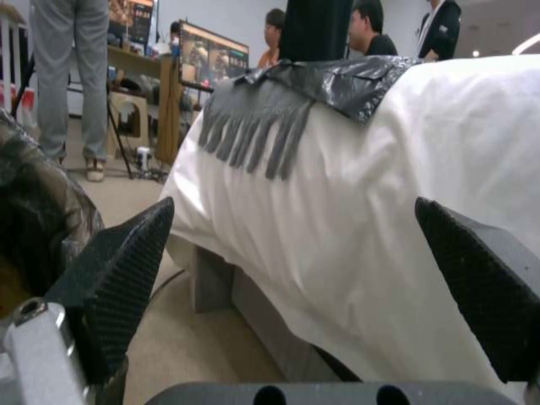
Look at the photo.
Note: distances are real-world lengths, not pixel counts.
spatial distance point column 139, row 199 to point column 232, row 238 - 1143 millimetres
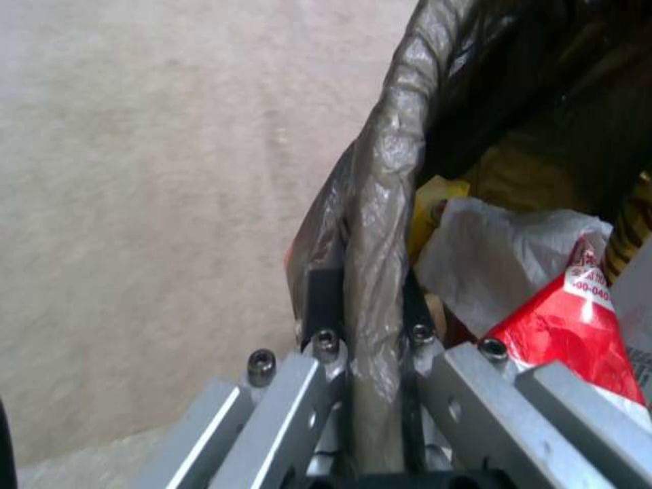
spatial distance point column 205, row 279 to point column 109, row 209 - 147 millimetres
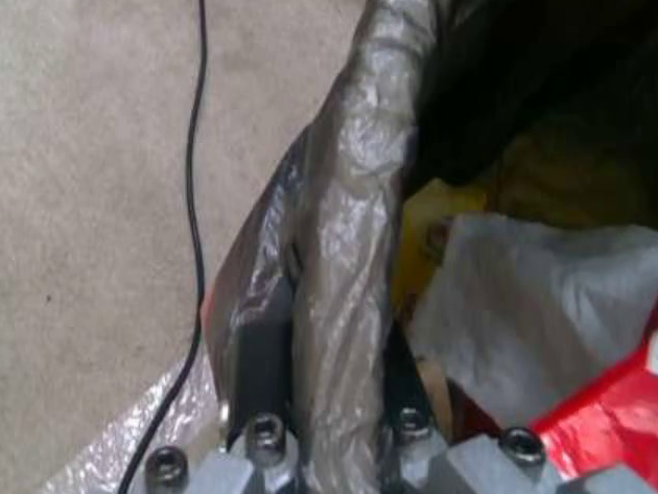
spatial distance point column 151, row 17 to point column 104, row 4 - 51 millimetres
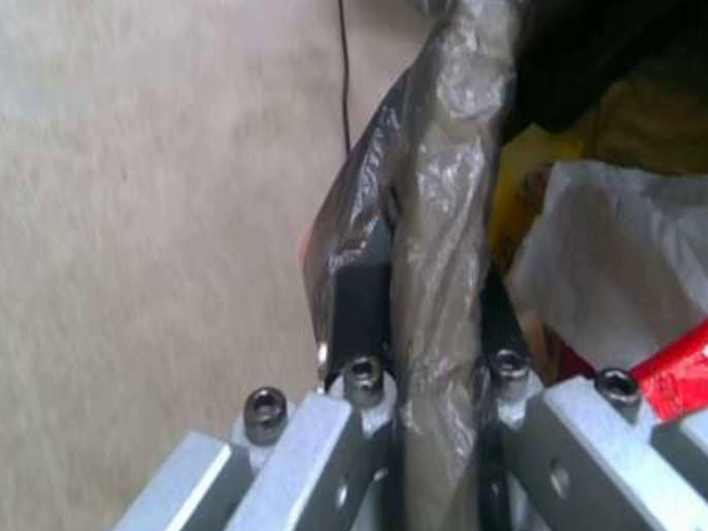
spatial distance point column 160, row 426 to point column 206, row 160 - 242 millimetres
